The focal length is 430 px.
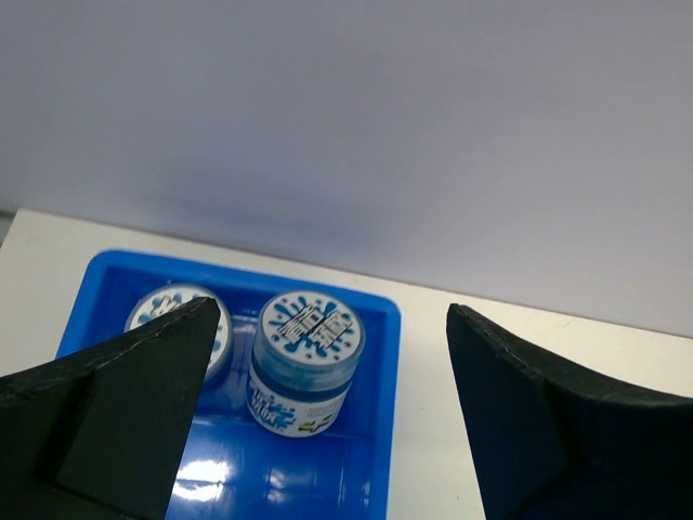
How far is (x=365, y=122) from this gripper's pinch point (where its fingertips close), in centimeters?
11.6

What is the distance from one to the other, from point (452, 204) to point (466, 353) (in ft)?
0.55

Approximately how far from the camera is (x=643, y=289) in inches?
13.79

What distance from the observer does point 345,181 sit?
0.27m

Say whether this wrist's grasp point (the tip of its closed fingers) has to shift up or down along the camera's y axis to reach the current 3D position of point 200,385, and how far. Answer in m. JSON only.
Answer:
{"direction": "down", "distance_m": 0.022}

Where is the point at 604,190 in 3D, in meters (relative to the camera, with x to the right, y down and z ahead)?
(0.153, -0.044, 0.249)

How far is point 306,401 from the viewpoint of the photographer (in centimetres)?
24.2

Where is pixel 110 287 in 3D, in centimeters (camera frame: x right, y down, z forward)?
(-14.9, 1.5, 26.8)

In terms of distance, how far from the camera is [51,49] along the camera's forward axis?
0.651 ft

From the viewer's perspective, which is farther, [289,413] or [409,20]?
[289,413]

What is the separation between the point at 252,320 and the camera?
30.8 cm

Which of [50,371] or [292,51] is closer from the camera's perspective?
[50,371]

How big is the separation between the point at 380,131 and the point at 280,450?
0.780ft

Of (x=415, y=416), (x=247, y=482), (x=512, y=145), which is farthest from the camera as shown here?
(x=415, y=416)

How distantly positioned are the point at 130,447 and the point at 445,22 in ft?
0.58

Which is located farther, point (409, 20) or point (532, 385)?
point (409, 20)

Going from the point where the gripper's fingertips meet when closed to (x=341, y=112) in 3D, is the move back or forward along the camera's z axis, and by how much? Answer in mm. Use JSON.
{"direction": "forward", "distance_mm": 66}

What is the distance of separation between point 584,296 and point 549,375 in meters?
0.34

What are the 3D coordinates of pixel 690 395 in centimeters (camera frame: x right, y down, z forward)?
(34.0, 13.0, 41.6)

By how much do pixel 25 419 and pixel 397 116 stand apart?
0.20m

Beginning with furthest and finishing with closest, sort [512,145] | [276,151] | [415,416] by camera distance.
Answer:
1. [415,416]
2. [276,151]
3. [512,145]

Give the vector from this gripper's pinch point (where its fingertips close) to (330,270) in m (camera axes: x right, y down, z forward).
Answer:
(-0.008, -0.011, 0.229)

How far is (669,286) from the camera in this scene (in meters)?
0.34

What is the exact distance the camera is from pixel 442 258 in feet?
1.12

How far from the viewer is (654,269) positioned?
1.049 ft

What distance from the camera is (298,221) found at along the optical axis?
315 millimetres

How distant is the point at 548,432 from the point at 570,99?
0.571 ft
